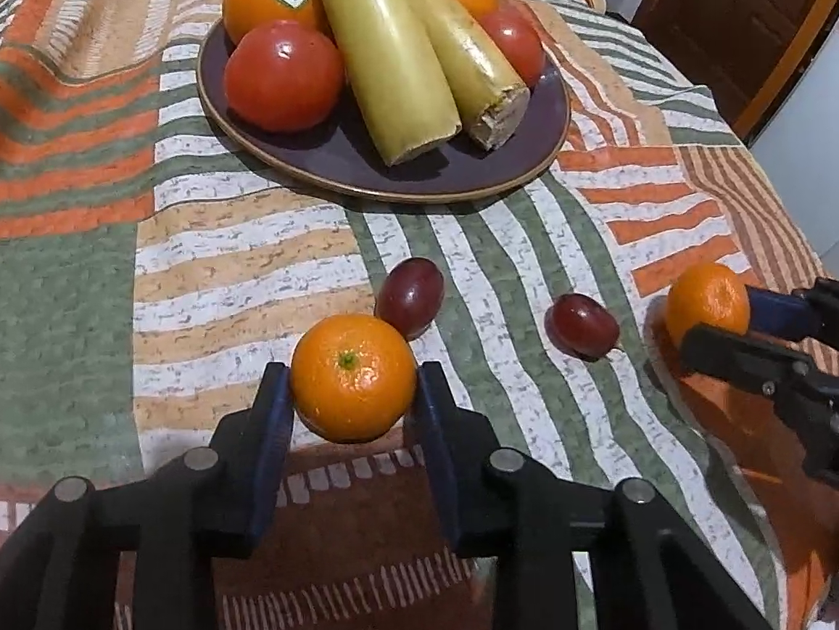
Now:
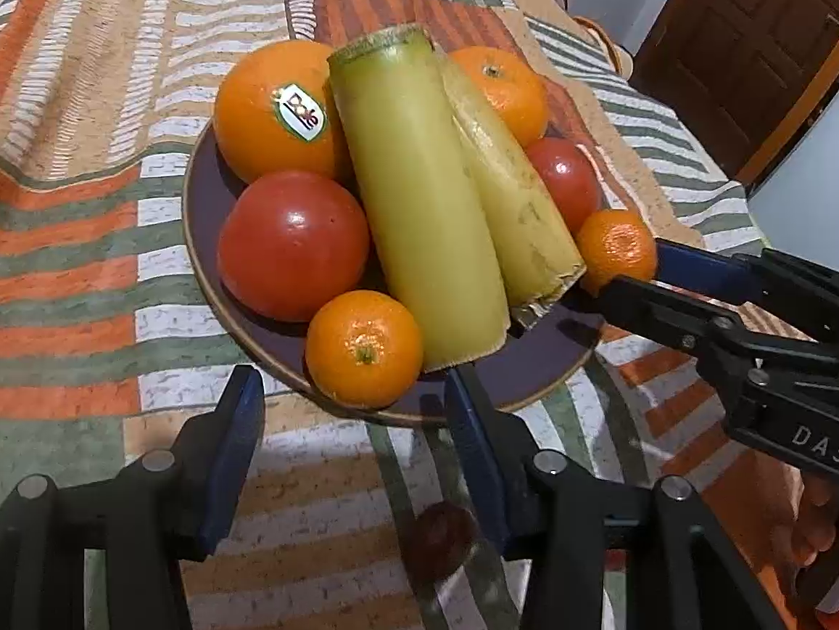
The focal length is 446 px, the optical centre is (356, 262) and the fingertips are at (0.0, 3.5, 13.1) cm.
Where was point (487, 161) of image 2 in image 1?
[433, 9]
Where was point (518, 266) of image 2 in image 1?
[465, 82]
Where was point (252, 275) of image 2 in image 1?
[251, 92]
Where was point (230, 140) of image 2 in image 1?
[234, 15]
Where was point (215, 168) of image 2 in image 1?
[222, 44]
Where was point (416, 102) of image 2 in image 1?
out of view
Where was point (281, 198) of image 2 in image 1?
[273, 35]
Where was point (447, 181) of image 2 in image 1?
[396, 14]
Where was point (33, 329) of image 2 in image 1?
[66, 171]
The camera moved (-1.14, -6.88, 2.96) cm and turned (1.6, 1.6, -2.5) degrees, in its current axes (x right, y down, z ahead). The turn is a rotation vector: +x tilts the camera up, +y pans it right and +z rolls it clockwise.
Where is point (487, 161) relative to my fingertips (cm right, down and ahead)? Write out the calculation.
Match in image 1: (433, 9)
Lens distortion: too large to triangulate
Estimated depth ~ 14.7 cm
Right of the camera ~ 4.5 cm
Down from the camera ~ -3.5 cm
From the fingertips = (right, down, depth) - fingertips = (4.5, -3.5, 14.7) - (0.0, 3.5, 13.1) = (4.5, -7.0, 1.6) cm
Would the fingertips close on that exact spot? no
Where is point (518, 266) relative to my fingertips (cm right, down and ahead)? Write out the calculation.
Match in image 1: (465, 82)
Lens distortion: too large to triangulate
Estimated depth ~ 14.7 cm
Right of the camera ~ 5.6 cm
Down from the camera ~ 0.1 cm
From the fingertips = (right, down, depth) - fingertips = (5.6, 0.1, 14.7) - (0.0, 3.5, 13.1) = (5.6, -3.4, 1.6) cm
Would the fingertips close on that exact spot? no
